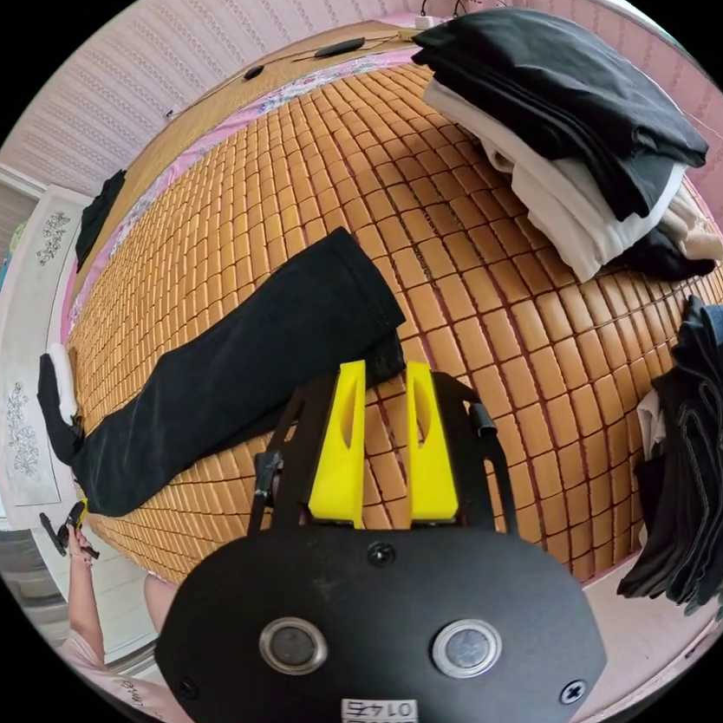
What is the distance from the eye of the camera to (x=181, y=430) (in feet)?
0.762

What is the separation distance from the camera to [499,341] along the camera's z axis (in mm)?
155

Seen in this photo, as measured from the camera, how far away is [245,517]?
0.667ft

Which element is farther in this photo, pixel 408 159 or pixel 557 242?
pixel 408 159

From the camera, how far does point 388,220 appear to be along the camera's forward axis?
0.192 metres

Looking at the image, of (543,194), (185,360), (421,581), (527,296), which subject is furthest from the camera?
(185,360)

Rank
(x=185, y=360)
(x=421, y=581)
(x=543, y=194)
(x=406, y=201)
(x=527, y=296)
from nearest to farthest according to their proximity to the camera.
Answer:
(x=421, y=581)
(x=543, y=194)
(x=527, y=296)
(x=406, y=201)
(x=185, y=360)

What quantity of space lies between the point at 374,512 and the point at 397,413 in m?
0.081

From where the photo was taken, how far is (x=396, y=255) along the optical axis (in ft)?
0.610

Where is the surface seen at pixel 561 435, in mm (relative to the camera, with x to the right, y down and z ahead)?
(142, 53, 132)

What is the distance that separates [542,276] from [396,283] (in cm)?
11.6

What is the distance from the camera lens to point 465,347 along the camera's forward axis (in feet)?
0.531

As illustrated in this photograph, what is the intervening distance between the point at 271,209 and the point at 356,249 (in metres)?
0.138

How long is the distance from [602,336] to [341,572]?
21.7 cm

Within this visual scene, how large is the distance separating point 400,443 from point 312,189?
266mm

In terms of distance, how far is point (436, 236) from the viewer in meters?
0.178

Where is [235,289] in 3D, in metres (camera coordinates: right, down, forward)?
(-0.136, -0.077, 0.237)

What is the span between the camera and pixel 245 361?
21.0cm

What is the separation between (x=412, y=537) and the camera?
4.5 centimetres

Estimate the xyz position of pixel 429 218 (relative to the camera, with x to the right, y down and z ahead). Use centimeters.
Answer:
(5.6, -12.3, 18.2)

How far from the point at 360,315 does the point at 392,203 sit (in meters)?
0.114

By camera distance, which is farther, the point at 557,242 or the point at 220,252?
the point at 220,252
